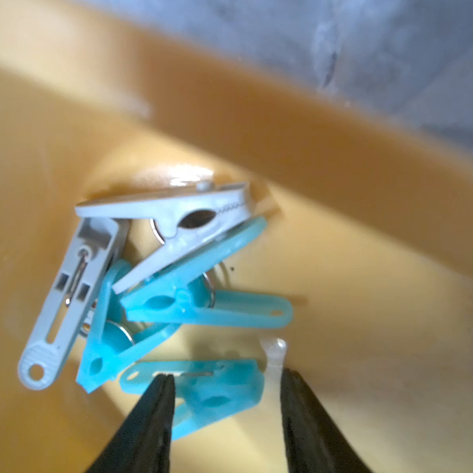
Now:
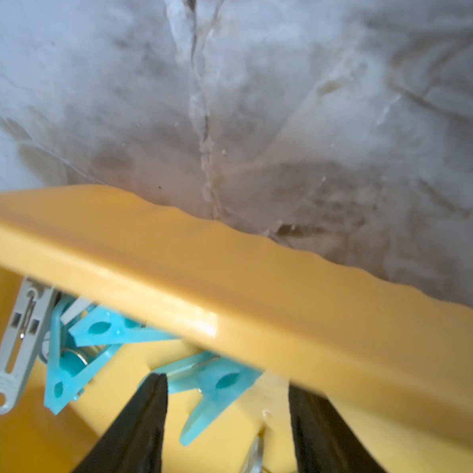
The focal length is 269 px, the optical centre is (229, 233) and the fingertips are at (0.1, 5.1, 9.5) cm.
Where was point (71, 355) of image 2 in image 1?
[115, 329]
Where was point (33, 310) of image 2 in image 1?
[83, 272]
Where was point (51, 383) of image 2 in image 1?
[88, 358]
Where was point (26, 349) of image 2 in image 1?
[71, 317]
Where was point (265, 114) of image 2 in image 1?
[417, 58]
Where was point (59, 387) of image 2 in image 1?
[97, 364]
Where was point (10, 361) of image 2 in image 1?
[51, 330]
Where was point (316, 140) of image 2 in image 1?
out of view
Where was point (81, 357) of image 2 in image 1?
[125, 332]
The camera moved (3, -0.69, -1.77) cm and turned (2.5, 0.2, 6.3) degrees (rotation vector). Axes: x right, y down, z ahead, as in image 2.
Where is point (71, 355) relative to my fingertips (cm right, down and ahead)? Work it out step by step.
In image 1: (115, 329)
Lens distortion: small
Without the rotation = (115, 329) rotated by (-2.5, -0.2, -6.3) degrees = (124, 355)
Shift in x = 124 - 71 = 53 px
Pixels from centre = 124 - 229 = -105 px
Depth = (focal length * move right - pixels from centre * move ahead) / shift = (269 * 3 - (-105) * (-1.77)) / 53 = (807 - 185.85) / 53 = 621.15 / 53 = 11.7 cm
Right of the camera ≈ -6.9 cm
Down from the camera ≈ 5.0 cm
From the fingertips = (right, down, depth) - fingertips = (-6.9, 5.0, 11.7) - (0.1, 5.1, 9.5) = (-7.0, -0.1, 2.2) cm
Is that point where the fingertips would close? no
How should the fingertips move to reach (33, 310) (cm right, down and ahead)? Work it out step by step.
In image 1: (83, 272)
Lens distortion: small
Without the rotation = (83, 272) rotated by (-2.5, -0.2, -6.3) degrees = (86, 300)
Shift in x = 86 - 33 = 53 px
Pixels from centre = 86 - 229 = -143 px
Depth = (focal length * move right - pixels from centre * move ahead) / shift = (269 * 3 - (-143) * (-1.77)) / 53 = (807 - 253.11) / 53 = 553.89 / 53 = 10.5 cm
Right of the camera ≈ -7.7 cm
Down from the camera ≈ 2.8 cm
From the fingertips = (right, down, depth) - fingertips = (-7.7, 2.8, 10.5) - (0.1, 5.1, 9.5) = (-7.8, -2.3, 1.0) cm
Is that point where the fingertips would close? no
